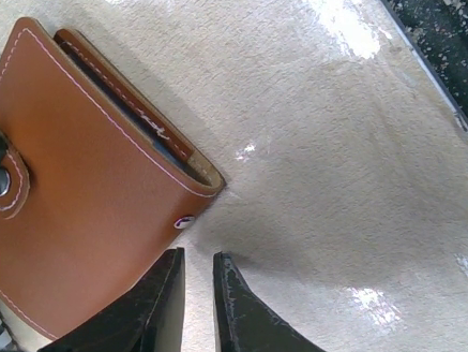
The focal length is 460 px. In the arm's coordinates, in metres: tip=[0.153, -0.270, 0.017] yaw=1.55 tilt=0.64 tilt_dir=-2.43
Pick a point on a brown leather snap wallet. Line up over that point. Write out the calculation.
Brown leather snap wallet: pixel (103, 181)
Where the gripper would land: (209, 249)
Error right in the picture ≈ -0.030 m
Error up in the picture ≈ 0.025 m
Picture right, in the arm's axes = (cos(yaw), sin(yaw)) = (cos(1.55), sin(1.55)) = (0.021, 1.000)
Picture up, in the arm's axes = (-sin(yaw), cos(yaw)) = (-1.000, 0.021)
Move = error right · picture right + error up · picture up = -0.030 · (0.021, 1.000) + 0.025 · (-1.000, 0.021) = (-0.026, -0.029) m
Target = tip + move = (0.153, -0.270) + (-0.026, -0.029) = (0.127, -0.299) m
Distance to move = √((-0.026)² + (-0.029)²) = 0.039 m
Lined up to begin with (within 0.02 m)? 0.039 ≥ 0.02, so no
